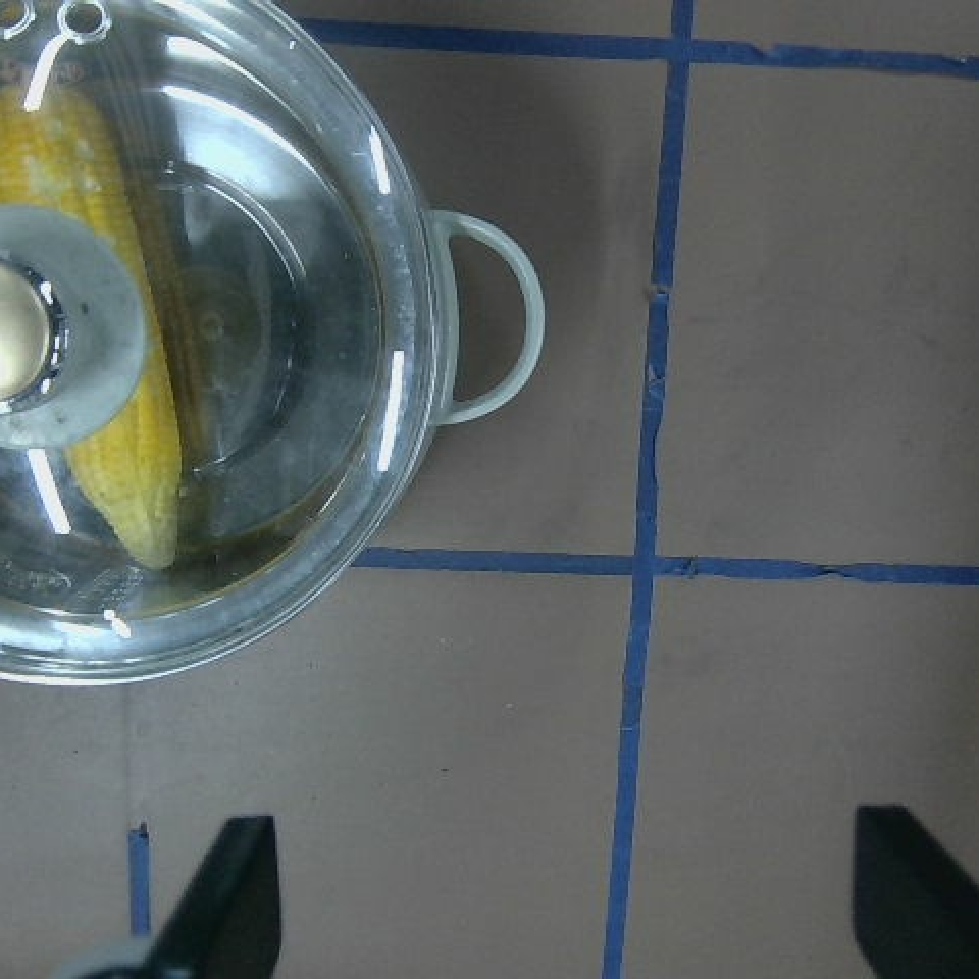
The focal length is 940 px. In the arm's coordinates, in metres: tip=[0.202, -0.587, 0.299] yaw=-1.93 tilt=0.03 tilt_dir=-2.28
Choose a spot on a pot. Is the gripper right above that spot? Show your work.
Pot: pixel (43, 245)
Spot straight below the gripper: (500, 548)
Offset right in the image ≈ -0.130 m
Offset up in the image ≈ 0.117 m
Image right, in the arm's axes = (cos(yaw), sin(yaw)) = (cos(-1.93), sin(-1.93)) = (-0.352, -0.936)
Image up, in the arm's axes = (-sin(yaw), cos(yaw)) = (0.936, -0.352)
Move = offset right * image right + offset up * image up = -0.130 * (-0.352, -0.936) + 0.117 * (0.936, -0.352) = (0.155, 0.080) m
Target = tip + move = (0.202, -0.587) + (0.155, 0.080) = (0.357, -0.507) m
Distance to move = sqrt(0.155^2 + 0.080^2) = 0.174 m
Lined up (within 0.02 m)? 0.174 >= 0.02, so no
